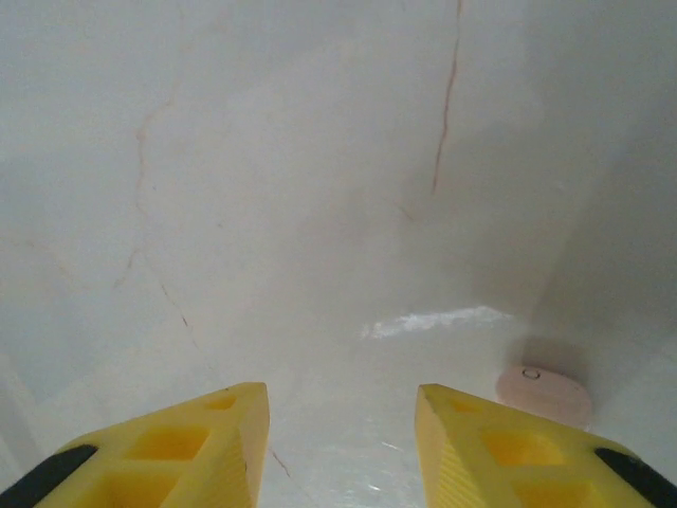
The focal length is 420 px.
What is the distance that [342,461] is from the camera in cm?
16.2

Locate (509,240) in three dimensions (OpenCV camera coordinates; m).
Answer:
(0.040, -0.003, 0.097)

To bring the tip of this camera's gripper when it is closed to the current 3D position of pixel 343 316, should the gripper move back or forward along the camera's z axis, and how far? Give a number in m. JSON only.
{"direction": "forward", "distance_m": 0.037}

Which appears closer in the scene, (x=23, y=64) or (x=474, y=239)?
(x=474, y=239)

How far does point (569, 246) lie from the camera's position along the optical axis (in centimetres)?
9.1

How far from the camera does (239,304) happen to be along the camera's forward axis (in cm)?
15.2

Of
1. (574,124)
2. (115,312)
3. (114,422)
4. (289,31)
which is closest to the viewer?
(574,124)

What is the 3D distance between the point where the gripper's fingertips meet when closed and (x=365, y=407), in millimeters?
53

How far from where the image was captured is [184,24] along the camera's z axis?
0.377 ft

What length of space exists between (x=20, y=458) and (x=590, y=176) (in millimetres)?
537

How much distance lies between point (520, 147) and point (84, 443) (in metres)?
0.097

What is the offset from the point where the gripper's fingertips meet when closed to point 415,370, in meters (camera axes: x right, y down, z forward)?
(0.022, 0.002, 0.032)

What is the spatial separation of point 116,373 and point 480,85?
228 millimetres

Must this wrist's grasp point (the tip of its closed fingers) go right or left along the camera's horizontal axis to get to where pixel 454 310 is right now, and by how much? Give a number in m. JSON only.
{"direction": "right", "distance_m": 0.030}

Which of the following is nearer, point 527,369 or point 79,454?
point 79,454

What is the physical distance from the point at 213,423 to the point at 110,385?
204mm

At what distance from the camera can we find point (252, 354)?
0.527ft

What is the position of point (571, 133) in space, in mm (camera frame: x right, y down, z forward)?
(47, -24, 82)

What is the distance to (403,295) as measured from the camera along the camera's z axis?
117 millimetres

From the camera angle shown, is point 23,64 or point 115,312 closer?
point 23,64

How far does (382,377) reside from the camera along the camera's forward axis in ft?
0.437

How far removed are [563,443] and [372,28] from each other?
89 millimetres

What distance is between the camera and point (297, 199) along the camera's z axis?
0.121 m

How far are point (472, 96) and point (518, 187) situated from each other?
2.2 cm

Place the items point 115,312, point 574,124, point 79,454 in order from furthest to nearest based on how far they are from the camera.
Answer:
1. point 115,312
2. point 574,124
3. point 79,454

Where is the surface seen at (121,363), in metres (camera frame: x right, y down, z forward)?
(-0.114, 0.058, 0.218)

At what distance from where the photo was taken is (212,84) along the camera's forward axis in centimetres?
11.9
